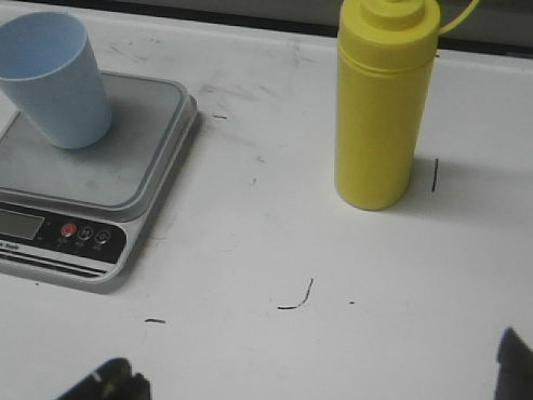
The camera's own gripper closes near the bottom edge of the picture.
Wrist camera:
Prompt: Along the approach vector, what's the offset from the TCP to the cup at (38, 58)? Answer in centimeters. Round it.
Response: Approx. 34 centimeters.

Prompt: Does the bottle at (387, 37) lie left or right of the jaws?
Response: Right, I think.

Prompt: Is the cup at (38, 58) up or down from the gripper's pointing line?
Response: In the gripper's frame, the vertical direction toward the cup at (38, 58) is up.

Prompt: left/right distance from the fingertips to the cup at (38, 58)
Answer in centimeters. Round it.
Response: For the cup at (38, 58): 21 centimeters to the left.

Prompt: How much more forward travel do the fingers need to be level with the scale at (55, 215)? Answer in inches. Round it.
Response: Approximately 12 inches.

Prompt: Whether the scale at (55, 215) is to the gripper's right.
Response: no

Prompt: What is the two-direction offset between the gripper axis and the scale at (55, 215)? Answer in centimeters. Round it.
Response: The alignment correction needed for the scale at (55, 215) in the end effector's frame is 20 centimeters to the left and 5 centimeters down.

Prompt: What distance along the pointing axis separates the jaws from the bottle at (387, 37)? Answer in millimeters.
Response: I'd say 232 millimeters.

